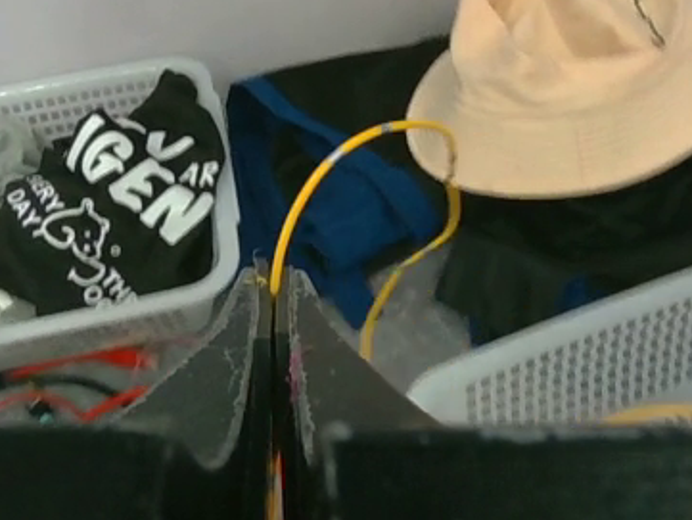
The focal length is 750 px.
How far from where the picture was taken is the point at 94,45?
657mm

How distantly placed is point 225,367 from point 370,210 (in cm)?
49.1

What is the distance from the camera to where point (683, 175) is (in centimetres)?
56.4

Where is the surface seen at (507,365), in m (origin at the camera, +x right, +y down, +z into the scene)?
(0.097, 0.063, 0.473)

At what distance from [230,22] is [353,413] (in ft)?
2.14

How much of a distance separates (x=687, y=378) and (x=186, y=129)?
409mm

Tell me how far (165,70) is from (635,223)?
0.40 m

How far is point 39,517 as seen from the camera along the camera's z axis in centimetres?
3.2

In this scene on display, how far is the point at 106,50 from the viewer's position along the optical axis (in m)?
0.67

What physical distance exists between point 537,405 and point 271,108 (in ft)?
1.07

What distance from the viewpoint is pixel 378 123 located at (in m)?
0.66

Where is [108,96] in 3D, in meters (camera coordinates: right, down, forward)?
(-0.215, -0.147, 0.652)

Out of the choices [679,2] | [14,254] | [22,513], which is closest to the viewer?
[22,513]

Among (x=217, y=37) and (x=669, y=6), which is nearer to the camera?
(x=669, y=6)

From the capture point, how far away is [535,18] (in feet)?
1.95

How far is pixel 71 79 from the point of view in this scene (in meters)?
0.64

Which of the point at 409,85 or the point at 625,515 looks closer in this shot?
the point at 625,515

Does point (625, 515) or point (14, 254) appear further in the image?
point (14, 254)

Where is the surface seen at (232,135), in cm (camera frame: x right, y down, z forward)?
(-11.0, -12.1, 71.1)

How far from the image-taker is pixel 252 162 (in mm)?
681

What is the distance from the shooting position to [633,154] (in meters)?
0.54

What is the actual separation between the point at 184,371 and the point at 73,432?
0.06 meters

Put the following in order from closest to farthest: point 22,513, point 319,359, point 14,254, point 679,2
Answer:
point 22,513, point 319,359, point 14,254, point 679,2
